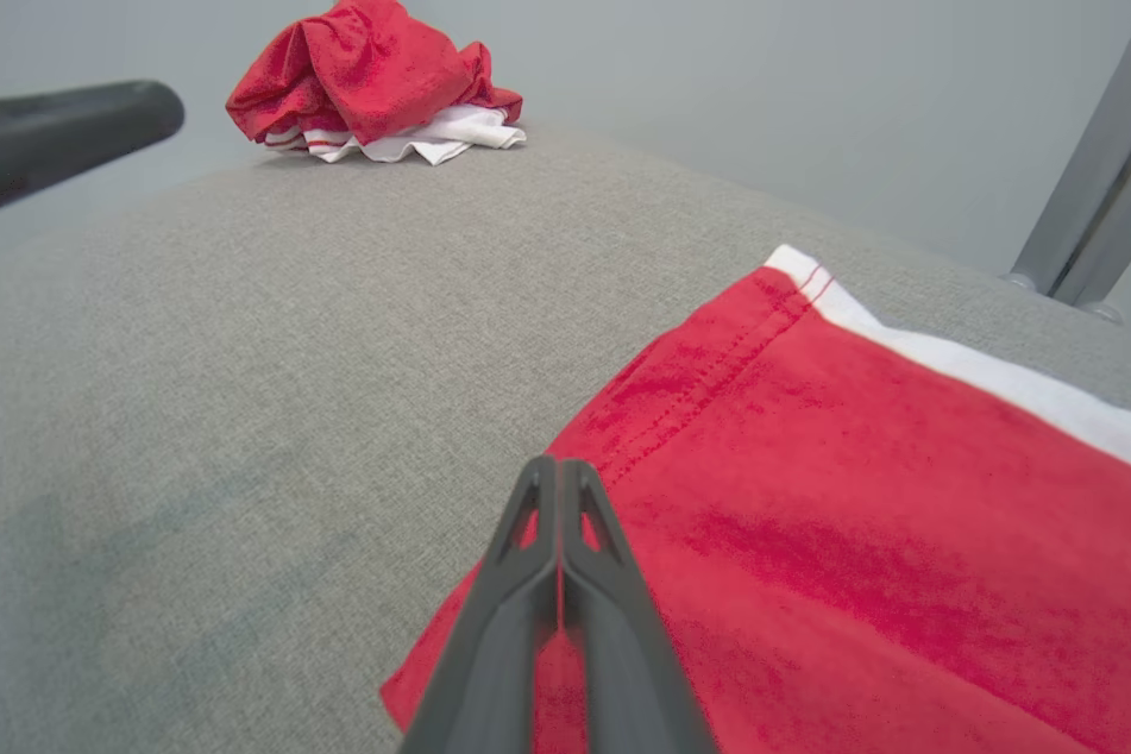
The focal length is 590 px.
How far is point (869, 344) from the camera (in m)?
0.147
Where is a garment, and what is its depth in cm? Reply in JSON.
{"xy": [356, 75], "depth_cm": 38.8}
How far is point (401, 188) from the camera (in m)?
0.379
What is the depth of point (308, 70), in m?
0.400
